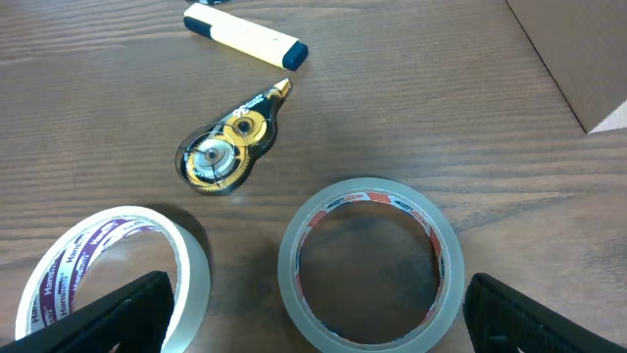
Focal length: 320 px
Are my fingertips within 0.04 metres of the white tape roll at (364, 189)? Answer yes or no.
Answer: No.
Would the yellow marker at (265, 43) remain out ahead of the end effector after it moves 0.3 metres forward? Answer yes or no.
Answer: No.
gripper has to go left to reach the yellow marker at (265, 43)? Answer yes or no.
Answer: Yes.
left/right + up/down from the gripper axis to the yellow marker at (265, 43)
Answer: Left: 0.039 metres, up: 0.057 metres.
